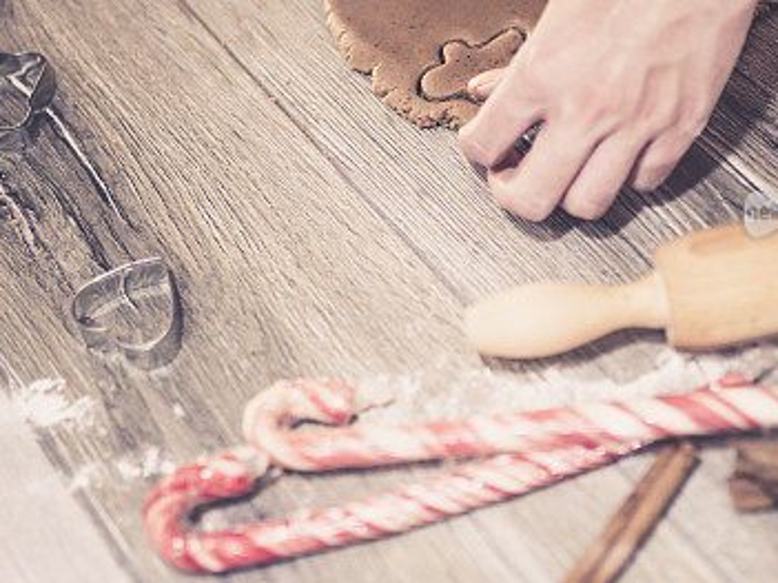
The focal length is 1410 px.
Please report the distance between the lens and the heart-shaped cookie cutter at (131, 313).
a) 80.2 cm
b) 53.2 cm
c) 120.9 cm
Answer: b
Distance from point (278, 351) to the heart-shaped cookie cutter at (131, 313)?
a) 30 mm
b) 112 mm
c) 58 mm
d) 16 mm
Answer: c
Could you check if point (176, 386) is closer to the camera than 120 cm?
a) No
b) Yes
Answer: b
